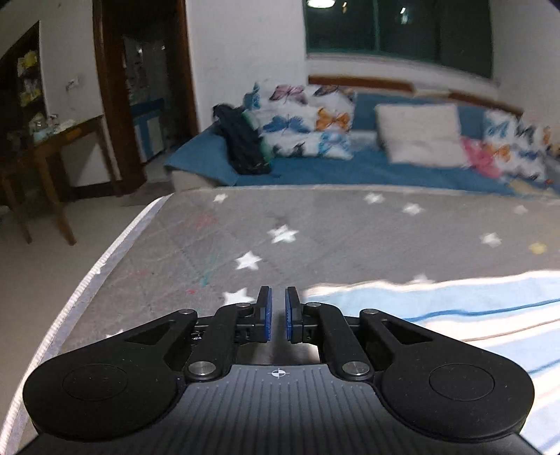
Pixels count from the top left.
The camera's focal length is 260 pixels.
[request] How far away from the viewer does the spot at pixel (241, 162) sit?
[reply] approx. 1.167 m
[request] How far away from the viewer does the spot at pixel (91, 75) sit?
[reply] approx. 1.493 m
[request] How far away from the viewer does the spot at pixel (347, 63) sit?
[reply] approx. 1.857 m
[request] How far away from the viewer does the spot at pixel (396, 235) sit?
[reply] approx. 0.257 m
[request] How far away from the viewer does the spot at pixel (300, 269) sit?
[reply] approx. 0.226 m
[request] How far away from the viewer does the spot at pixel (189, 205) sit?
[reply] approx. 0.341 m
